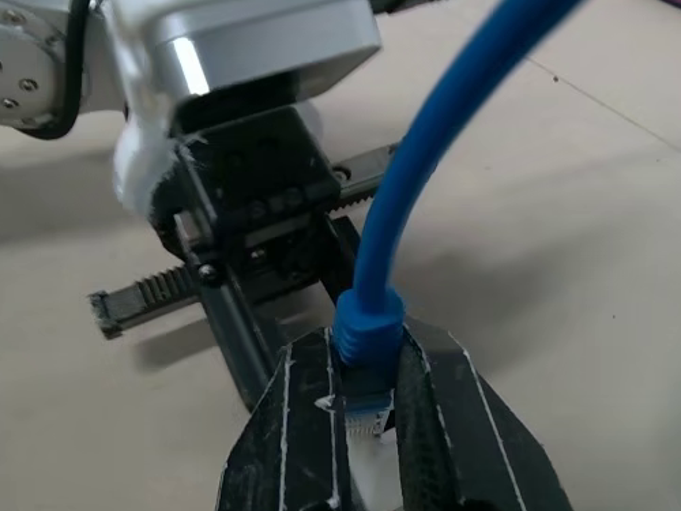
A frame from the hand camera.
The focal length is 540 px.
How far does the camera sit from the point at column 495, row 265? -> about 19 centimetres
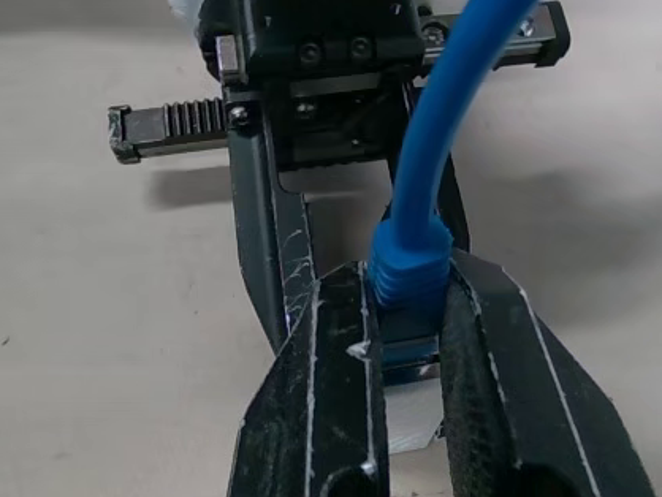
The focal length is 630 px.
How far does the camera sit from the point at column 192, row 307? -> about 14 centimetres
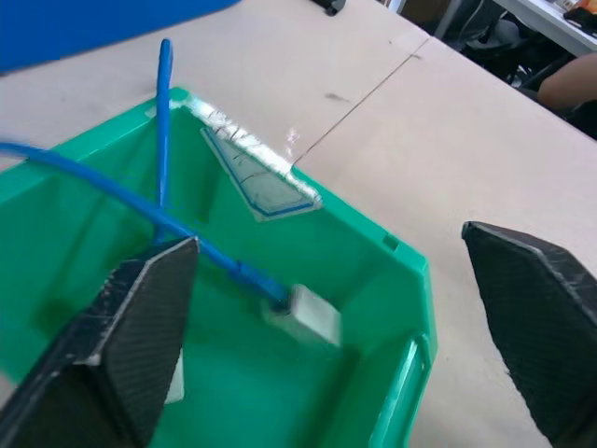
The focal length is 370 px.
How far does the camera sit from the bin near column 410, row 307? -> about 16 centimetres
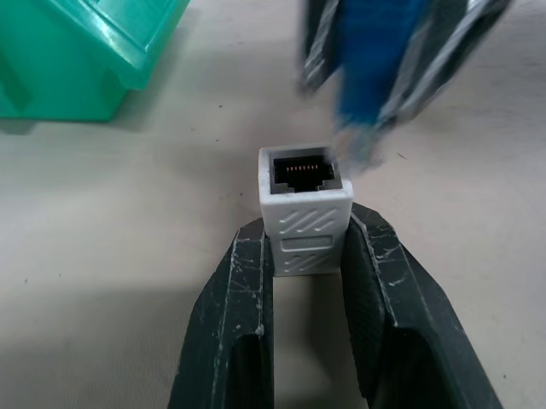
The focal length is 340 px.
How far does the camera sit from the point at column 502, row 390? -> about 7 centimetres
